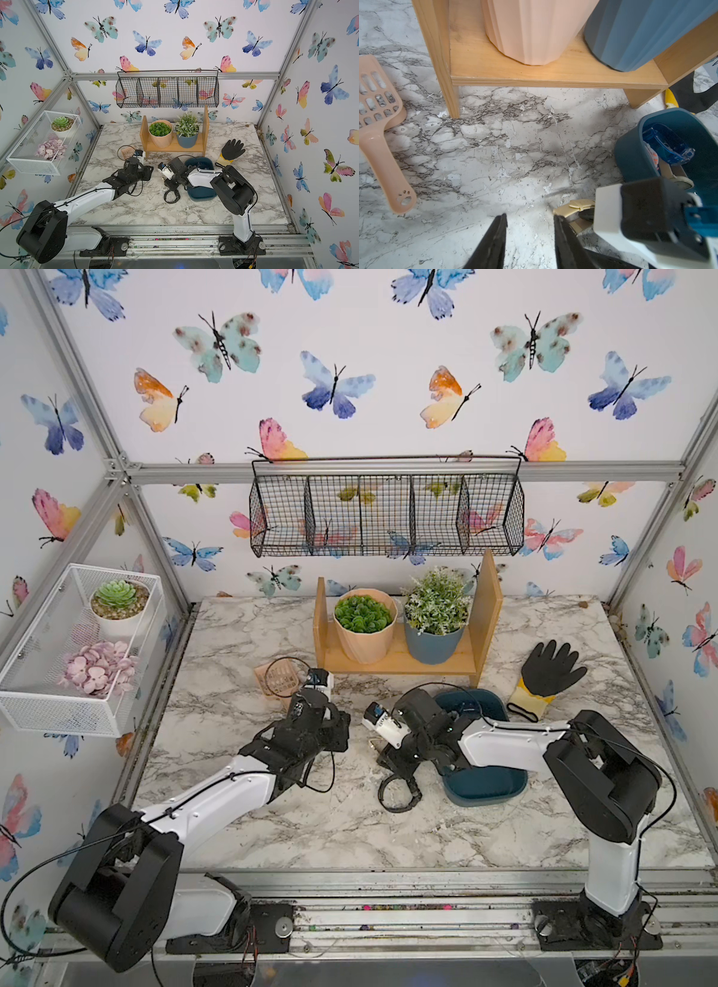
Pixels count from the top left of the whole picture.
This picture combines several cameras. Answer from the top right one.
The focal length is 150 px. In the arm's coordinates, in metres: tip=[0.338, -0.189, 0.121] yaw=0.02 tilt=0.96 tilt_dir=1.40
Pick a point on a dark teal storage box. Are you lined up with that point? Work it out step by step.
Dark teal storage box: pixel (628, 148)
Where the gripper would land, going straight down: (506, 220)
Error right in the image ≈ 0.176 m
Error up in the image ≈ 0.091 m
Image right, in the arm's axes = (cos(yaw), sin(yaw)) = (cos(0.02), sin(0.02)) = (1.000, 0.020)
Image up, in the arm's axes = (-sin(yaw), cos(yaw)) = (-0.020, 1.000)
Move = error right · image right + error up · image up = 0.176 · (1.000, 0.020) + 0.091 · (-0.020, 1.000) = (0.174, 0.095) m
Target = tip + move = (0.338, -0.189) + (0.174, 0.095) = (0.512, -0.094) m
Distance to move = √(0.174² + 0.095²) = 0.198 m
Lined up (within 0.02 m)? 0.198 ≥ 0.02, so no
